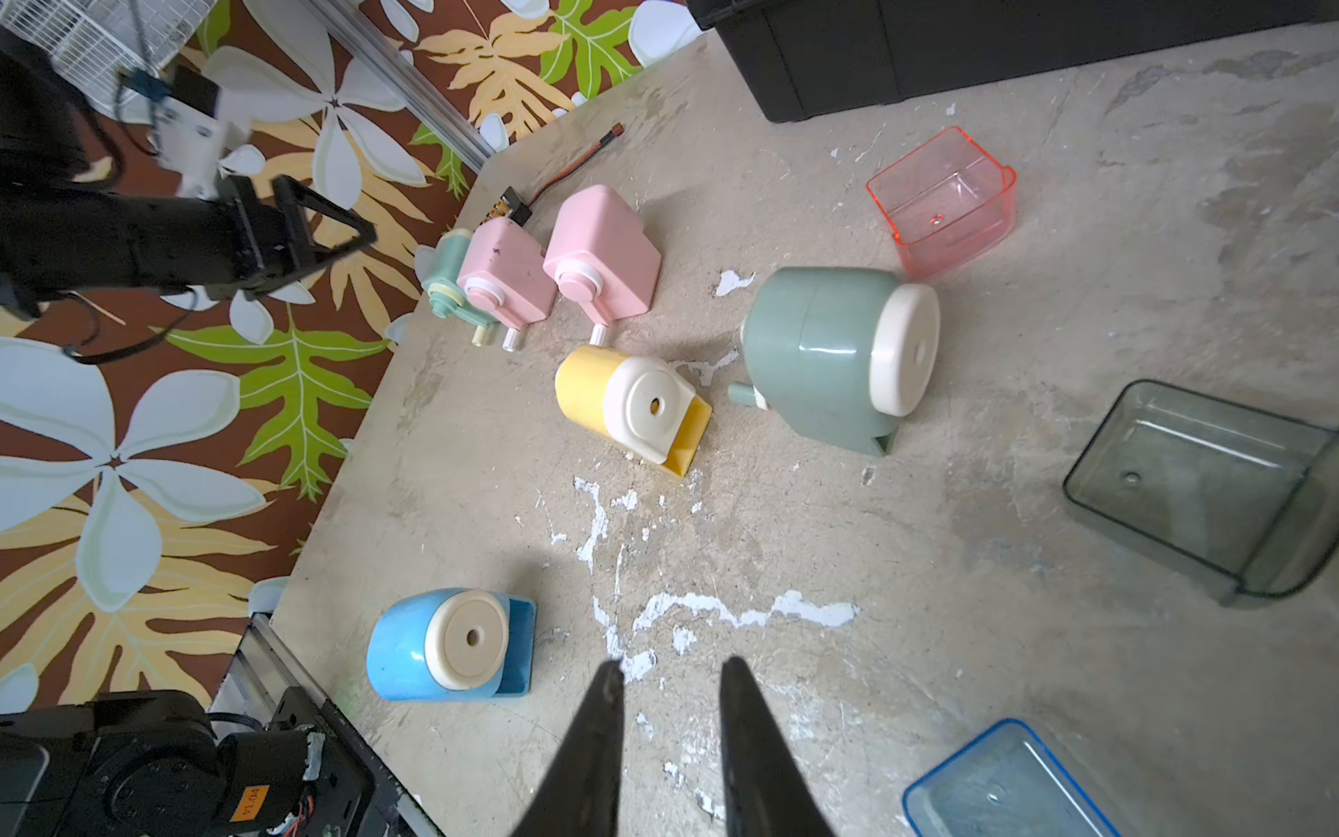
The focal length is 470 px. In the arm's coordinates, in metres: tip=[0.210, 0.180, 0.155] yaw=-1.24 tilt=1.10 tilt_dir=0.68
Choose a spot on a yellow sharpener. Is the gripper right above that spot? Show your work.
Yellow sharpener: pixel (625, 396)
Going straight down, the gripper lands at: (865, 702)
Error right in the picture ≈ -0.070 m
Error up in the picture ≈ 0.125 m
Picture right, in the arm's axes = (cos(yaw), sin(yaw)) = (cos(-1.24), sin(-1.24)) = (0.325, -0.946)
Picture up, in the arm's axes = (-sin(yaw), cos(yaw)) = (0.946, 0.325)
Move = error right · picture right + error up · picture up = -0.070 · (0.325, -0.946) + 0.125 · (0.946, 0.325) = (0.095, 0.107) m
Goal = tip + move = (0.210, 0.180) + (0.095, 0.107) = (0.305, 0.287) m
Length of the move = √(0.095² + 0.107²) = 0.143 m
Lined up (within 0.02 m)? 0.143 ≥ 0.02, so no
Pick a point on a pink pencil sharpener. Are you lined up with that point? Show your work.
Pink pencil sharpener: pixel (602, 263)
Going straight down, the gripper lands at: (865, 702)
Error right in the picture ≈ -0.114 m
Error up in the picture ≈ 0.256 m
Picture right, in the arm's axes = (cos(yaw), sin(yaw)) = (cos(-1.24), sin(-1.24)) = (0.325, -0.946)
Picture up, in the arm's axes = (-sin(yaw), cos(yaw)) = (0.946, 0.325)
Move = error right · picture right + error up · picture up = -0.114 · (0.325, -0.946) + 0.256 · (0.946, 0.325) = (0.205, 0.191) m
Goal = tip + move = (0.210, 0.180) + (0.205, 0.191) = (0.415, 0.371) m
Length of the move = √(0.205² + 0.191²) = 0.280 m
Lined up (within 0.02 m)? 0.280 ≥ 0.02, so no
